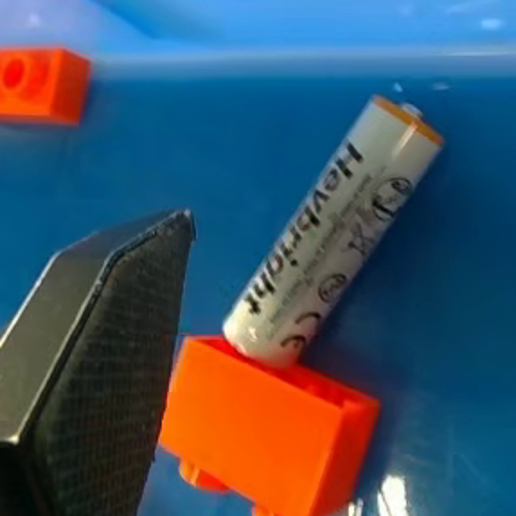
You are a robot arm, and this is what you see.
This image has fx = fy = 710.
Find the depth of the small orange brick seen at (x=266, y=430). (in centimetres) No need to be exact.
12 cm or so.
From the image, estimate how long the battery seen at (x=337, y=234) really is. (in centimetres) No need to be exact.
It comes to about 5 cm.
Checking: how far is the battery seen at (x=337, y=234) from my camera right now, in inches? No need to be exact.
Close to 5 in.
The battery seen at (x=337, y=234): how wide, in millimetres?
I'd estimate 15 mm.
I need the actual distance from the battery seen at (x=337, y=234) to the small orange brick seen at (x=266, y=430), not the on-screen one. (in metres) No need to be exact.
Estimated: 0.04 m.
